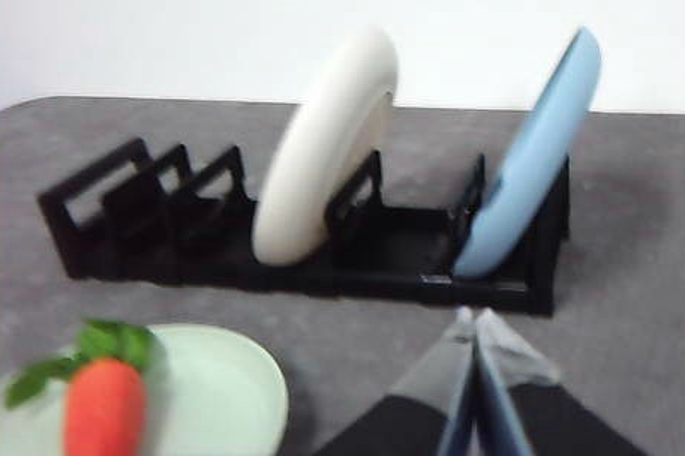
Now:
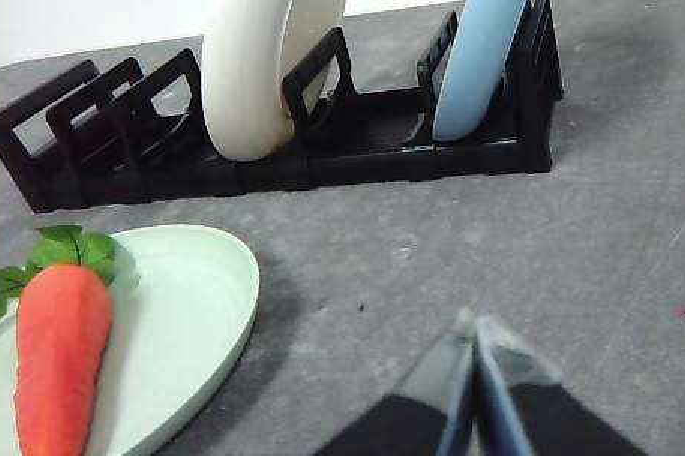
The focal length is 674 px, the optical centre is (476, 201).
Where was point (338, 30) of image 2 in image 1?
[376, 153]
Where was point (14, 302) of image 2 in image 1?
[55, 383]
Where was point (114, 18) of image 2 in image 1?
[155, 75]
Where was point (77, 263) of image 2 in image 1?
[119, 357]
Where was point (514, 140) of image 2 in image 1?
[523, 284]
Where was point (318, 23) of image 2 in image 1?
[362, 151]
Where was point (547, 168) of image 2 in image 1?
[550, 314]
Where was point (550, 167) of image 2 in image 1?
[552, 312]
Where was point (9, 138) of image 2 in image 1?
[59, 209]
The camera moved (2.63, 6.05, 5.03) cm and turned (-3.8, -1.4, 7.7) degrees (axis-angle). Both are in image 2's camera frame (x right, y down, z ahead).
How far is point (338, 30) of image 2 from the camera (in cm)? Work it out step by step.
Same point in image 1: (376, 153)
Lens distortion: small
With the camera's turn undone = (376, 153) rotated by (3.8, 1.4, -7.7) degrees = (384, 121)
Parallax in y = 121 − 30 = 91 px
Pixels from centre = 121 − 201 = -80 px
Depth = (focal length × move down − pixels from centre × move ahead) / parallax = (674 × 6.05 − (-80) × 5.03) / 91 = (4077.7 − (-402.4)) / 91 = 4480.1 / 91 = 49.2 cm
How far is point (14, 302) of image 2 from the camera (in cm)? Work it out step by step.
Same point in image 1: (55, 383)
Lens distortion: small
With the camera's turn undone = (55, 383) rotated by (3.8, 1.4, -7.7) degrees = (109, 385)
Parallax in x = 109 − 14 = 95 px
Pixels from centre = 109 − 476 = -367 px
Depth = (focal length × move right − pixels from centre × move ahead) / parallax = (674 × 2.63 − (-367) × 5.03) / 95 = (1772.62 − (-1846.01)) / 95 = 3618.63 / 95 = 38.1 cm
